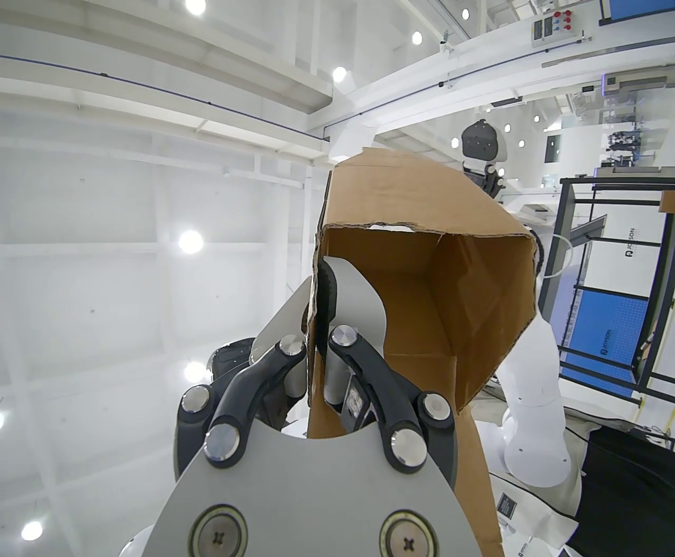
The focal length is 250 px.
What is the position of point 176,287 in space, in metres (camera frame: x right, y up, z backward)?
(-2.612, -0.258, -4.438)

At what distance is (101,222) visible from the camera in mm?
3671

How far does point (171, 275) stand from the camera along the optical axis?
4.37 m

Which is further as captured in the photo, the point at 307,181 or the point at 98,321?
the point at 307,181

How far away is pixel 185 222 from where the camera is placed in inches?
170.39

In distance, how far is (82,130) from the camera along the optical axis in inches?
131.10

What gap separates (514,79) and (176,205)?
522.6cm

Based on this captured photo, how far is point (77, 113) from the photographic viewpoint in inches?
125.47

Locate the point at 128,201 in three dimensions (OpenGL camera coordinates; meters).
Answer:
(-3.025, 1.096, -3.826)

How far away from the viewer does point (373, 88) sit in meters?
4.09

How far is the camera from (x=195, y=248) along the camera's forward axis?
4491 millimetres

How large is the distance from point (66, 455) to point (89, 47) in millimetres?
6166

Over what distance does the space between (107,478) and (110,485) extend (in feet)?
0.62

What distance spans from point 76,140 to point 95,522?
6619 mm

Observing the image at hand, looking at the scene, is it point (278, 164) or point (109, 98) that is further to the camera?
point (278, 164)

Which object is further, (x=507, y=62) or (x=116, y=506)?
(x=116, y=506)

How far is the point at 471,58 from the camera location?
3.12 meters
